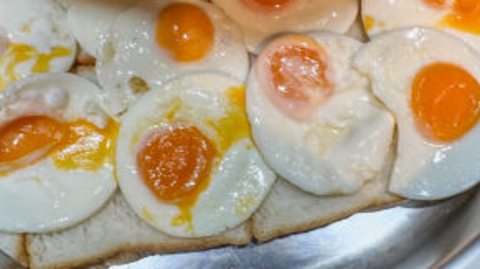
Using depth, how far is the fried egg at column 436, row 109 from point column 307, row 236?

About 3.3 in.

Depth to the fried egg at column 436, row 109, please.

About 14.4 in.

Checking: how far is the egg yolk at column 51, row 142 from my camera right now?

About 14.7 in.

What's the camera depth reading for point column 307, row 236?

About 15.1 in.

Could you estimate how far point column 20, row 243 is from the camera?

About 14.1 in.

